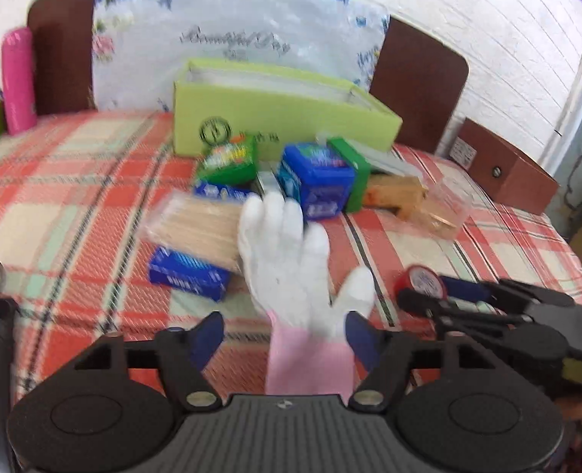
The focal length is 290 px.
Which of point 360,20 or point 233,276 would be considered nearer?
point 233,276

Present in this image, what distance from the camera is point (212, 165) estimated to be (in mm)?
261

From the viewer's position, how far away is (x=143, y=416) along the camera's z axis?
4.7 centimetres

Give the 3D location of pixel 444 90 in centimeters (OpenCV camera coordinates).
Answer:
(31.3, -29.8, 45.8)

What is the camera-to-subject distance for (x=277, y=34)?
362mm

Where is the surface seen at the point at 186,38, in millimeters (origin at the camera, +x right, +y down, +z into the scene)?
(-159, -310, 339)

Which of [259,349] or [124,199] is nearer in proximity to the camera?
[259,349]

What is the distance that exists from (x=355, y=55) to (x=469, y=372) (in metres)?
0.489

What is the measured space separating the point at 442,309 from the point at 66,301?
25.7 centimetres

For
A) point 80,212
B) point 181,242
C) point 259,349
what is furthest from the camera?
point 80,212

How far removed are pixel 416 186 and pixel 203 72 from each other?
34.1 centimetres

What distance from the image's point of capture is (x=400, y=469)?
0.035m

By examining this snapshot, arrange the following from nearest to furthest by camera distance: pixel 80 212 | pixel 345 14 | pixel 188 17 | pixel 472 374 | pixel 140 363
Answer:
pixel 472 374
pixel 140 363
pixel 80 212
pixel 188 17
pixel 345 14

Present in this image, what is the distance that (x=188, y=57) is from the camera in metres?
0.363

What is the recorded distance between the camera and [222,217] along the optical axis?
0.692 ft

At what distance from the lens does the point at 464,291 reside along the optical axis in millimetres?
215

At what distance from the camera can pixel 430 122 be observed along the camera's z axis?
50.6 centimetres

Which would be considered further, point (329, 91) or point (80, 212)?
point (329, 91)

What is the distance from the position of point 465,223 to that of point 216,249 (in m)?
0.362

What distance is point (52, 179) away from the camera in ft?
0.737

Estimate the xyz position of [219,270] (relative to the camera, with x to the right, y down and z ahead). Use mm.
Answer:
(-47, 22, 184)

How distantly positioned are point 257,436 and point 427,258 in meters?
0.281

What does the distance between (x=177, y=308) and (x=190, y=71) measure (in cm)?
34.6
